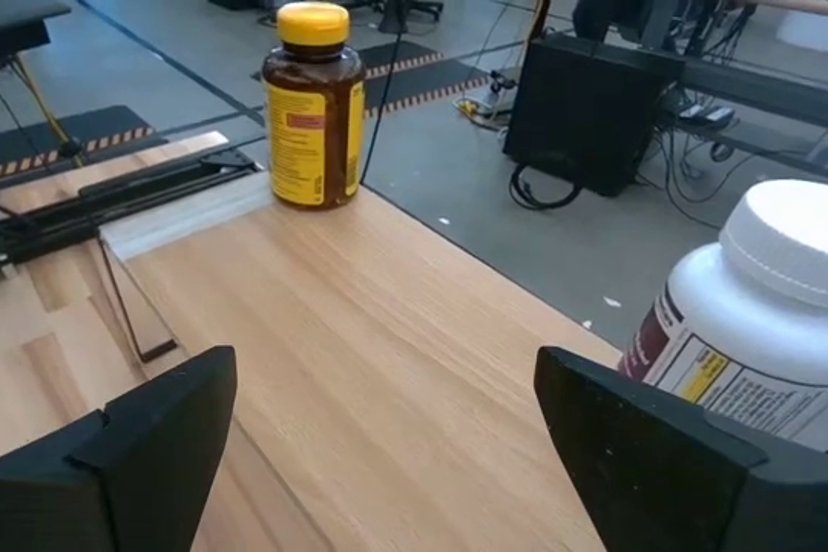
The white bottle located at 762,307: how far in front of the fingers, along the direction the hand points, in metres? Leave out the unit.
0.057
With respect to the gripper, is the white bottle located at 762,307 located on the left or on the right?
right
